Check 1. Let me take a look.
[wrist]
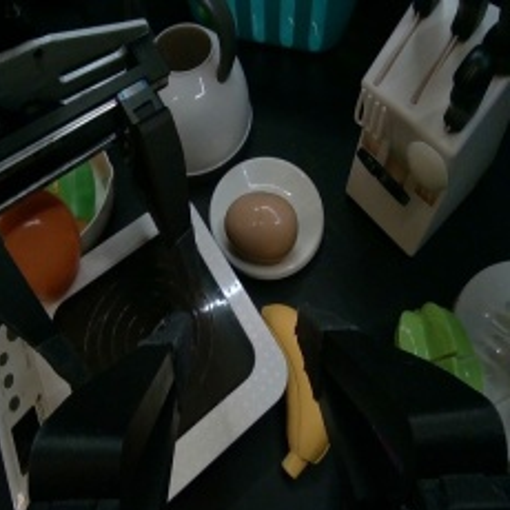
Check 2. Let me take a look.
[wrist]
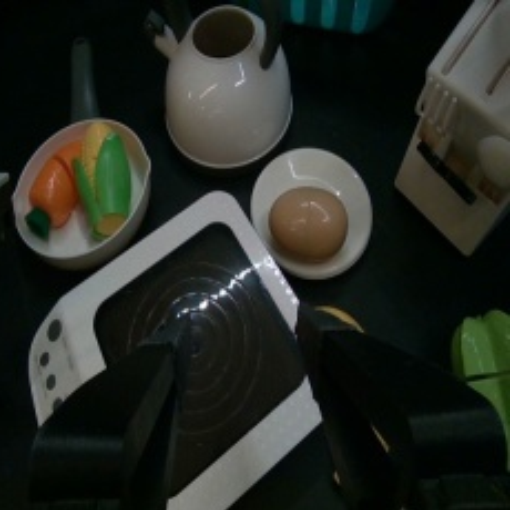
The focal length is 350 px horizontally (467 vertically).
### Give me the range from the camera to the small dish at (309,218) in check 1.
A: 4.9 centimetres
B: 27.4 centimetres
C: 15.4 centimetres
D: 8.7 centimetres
B

